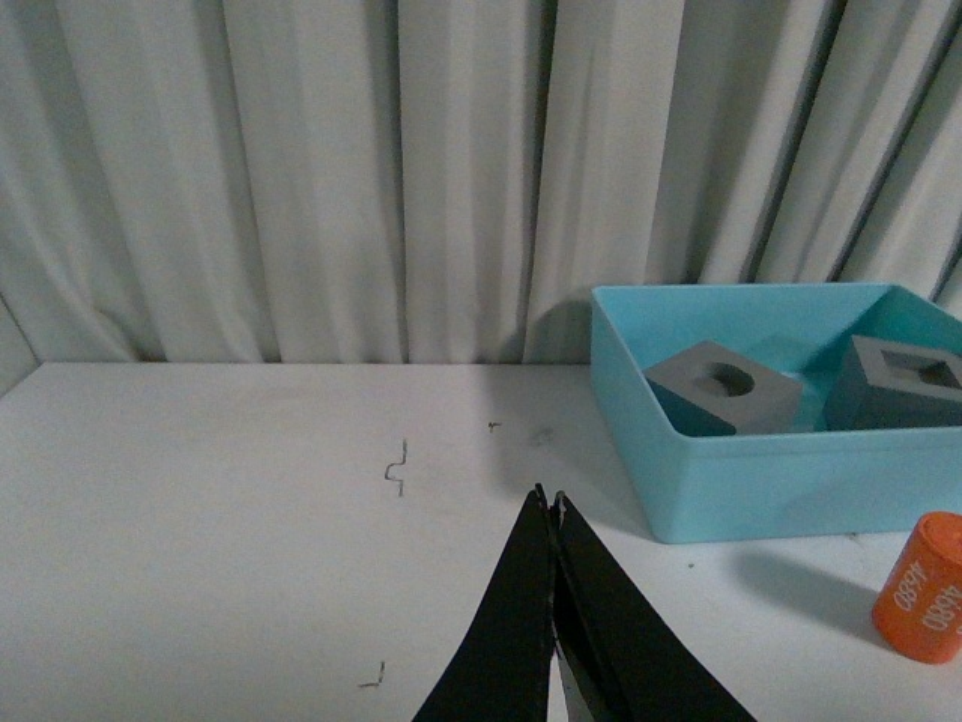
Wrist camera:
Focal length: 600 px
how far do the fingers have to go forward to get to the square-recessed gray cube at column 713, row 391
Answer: Approximately 32.1 centimeters.
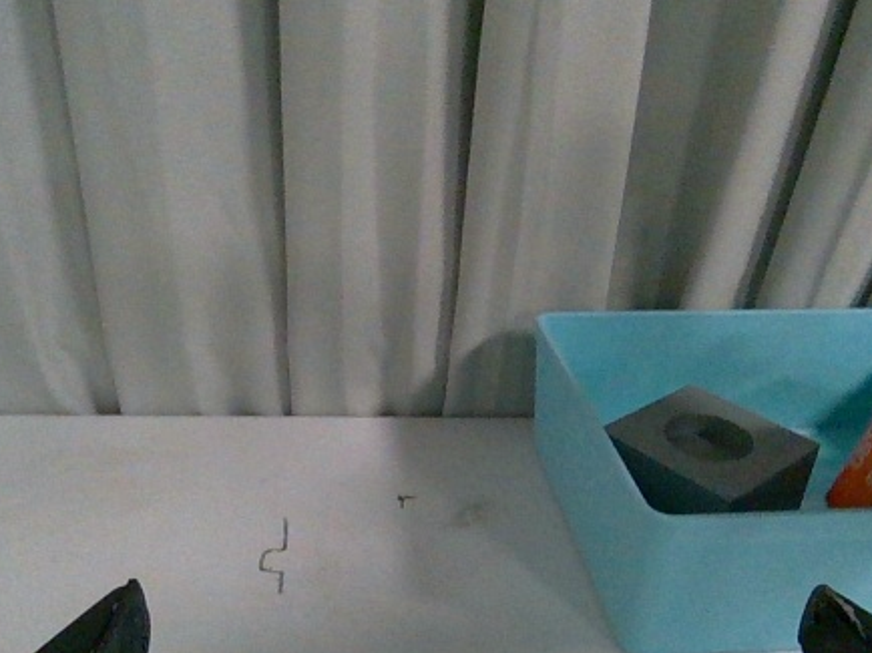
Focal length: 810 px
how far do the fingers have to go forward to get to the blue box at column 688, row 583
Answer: Approximately 22.7 centimeters.
